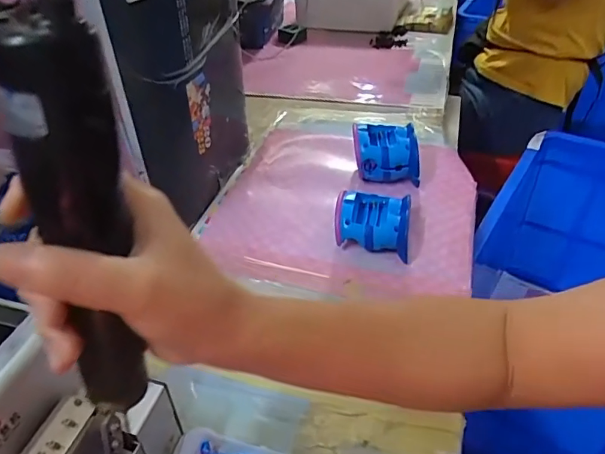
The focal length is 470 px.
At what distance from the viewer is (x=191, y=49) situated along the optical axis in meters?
0.49

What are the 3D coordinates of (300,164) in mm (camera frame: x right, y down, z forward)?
(-3, -91, 683)

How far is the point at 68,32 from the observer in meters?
0.16

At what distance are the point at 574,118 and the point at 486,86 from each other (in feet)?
1.20

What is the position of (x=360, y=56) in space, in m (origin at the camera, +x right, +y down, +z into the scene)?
(0.133, -0.391, 1.079)

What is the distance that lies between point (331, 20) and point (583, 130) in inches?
31.47

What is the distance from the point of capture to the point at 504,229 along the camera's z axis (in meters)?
0.99

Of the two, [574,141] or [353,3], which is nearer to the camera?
[574,141]

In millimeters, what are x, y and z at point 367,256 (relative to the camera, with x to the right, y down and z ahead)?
(73, 33, 532)

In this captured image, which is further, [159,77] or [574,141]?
[574,141]

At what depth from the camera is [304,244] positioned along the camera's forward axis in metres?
0.55

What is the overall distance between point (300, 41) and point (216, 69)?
0.45 m

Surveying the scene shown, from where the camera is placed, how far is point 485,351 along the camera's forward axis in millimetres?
316

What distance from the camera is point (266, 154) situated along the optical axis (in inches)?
28.03

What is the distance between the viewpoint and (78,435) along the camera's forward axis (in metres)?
0.29

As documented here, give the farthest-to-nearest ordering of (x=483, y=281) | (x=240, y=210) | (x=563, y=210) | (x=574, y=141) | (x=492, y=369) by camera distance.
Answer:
(x=483, y=281)
(x=563, y=210)
(x=574, y=141)
(x=240, y=210)
(x=492, y=369)

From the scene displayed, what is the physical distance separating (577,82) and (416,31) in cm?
42.0

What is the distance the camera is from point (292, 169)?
67.4 cm

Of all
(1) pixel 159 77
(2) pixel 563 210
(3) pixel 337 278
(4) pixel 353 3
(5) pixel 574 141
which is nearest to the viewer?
(1) pixel 159 77

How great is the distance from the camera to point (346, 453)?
15.02 inches

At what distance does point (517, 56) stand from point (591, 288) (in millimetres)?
955

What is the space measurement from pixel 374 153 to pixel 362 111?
0.802ft

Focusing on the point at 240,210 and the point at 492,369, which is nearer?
the point at 492,369
